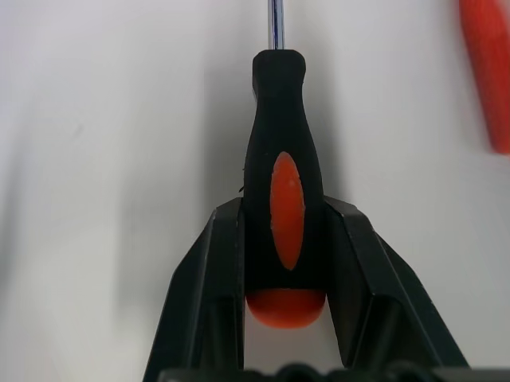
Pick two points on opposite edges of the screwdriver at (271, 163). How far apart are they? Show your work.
Real span ≈ 1.9 cm
Edges: (246, 164), (318, 163)
Apparent span = √((318 - 246)² + (164 - 163)²) = 72 px
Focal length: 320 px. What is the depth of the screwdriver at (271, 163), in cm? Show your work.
Distance = focal length · real span / apparent span = 320 · 1.9 / 72 = 8.4 cm
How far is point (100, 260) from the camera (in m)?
0.098
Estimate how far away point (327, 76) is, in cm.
11.4
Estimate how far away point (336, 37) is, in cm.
11.9
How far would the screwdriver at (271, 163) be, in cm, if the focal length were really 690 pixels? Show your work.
Distance = focal length · real span / apparent span = 690 · 1.9 / 72 = 18.2 cm
